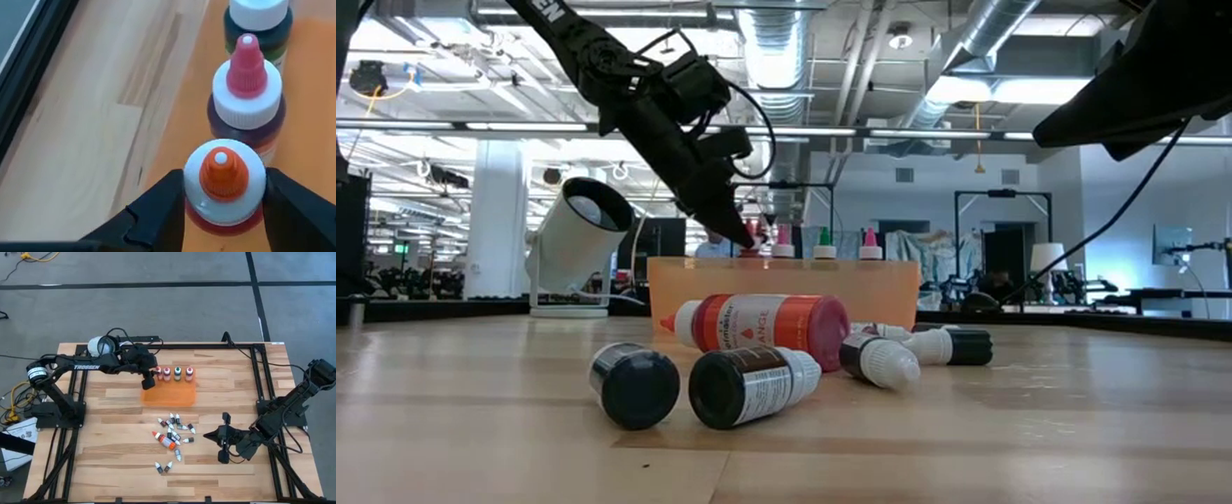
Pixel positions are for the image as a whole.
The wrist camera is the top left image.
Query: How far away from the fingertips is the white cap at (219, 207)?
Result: It measures 1.4 cm.
